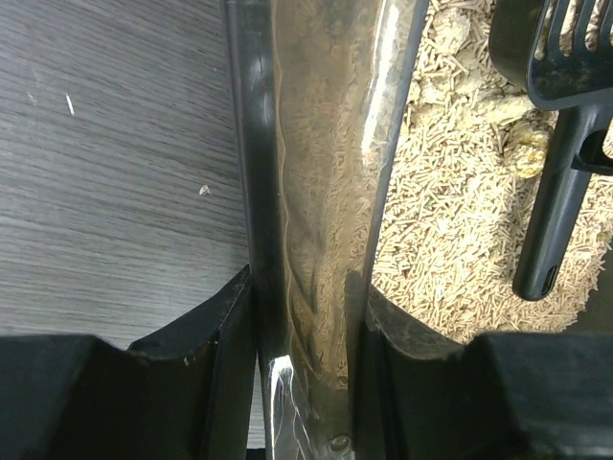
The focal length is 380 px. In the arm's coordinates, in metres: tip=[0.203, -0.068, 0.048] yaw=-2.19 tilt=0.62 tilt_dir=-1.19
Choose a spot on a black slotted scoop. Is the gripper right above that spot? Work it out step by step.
Black slotted scoop: at (571, 83)
Spot straight below the gripper: (275, 241)
Error right in the image: about 0.114 m
Error up in the image: about 0.073 m
Image right, in the arm's axes = (cos(yaw), sin(yaw)) = (cos(-2.19), sin(-2.19)) = (-0.580, -0.814)
Image up, in the arm's axes = (-sin(yaw), cos(yaw)) = (0.814, -0.580)
Move = error right * image right + error up * image up = 0.114 * (-0.580, -0.814) + 0.073 * (0.814, -0.580) = (-0.007, -0.135) m
Target = tip + move = (0.203, -0.068) + (-0.007, -0.135) = (0.196, -0.203) m
Distance to move = sqrt((-0.007)^2 + (-0.135)^2) = 0.135 m
Lined up (within 0.02 m)? 0.135 >= 0.02, so no
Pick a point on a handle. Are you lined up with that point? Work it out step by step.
Handle: at (581, 126)
Spot straight below the gripper: (275, 241)
Error right in the image: about 0.126 m
Error up in the image: about 0.056 m
Image right, in the arm's axes = (cos(yaw), sin(yaw)) = (cos(-2.19), sin(-2.19)) = (-0.580, -0.814)
Image up, in the arm's axes = (-sin(yaw), cos(yaw)) = (0.814, -0.580)
Move = error right * image right + error up * image up = 0.126 * (-0.580, -0.814) + 0.056 * (0.814, -0.580) = (-0.027, -0.135) m
Target = tip + move = (0.203, -0.068) + (-0.027, -0.135) = (0.176, -0.203) m
Distance to move = sqrt((-0.027)^2 + (-0.135)^2) = 0.138 m
Lined up (within 0.02 m)? 0.138 >= 0.02, so no
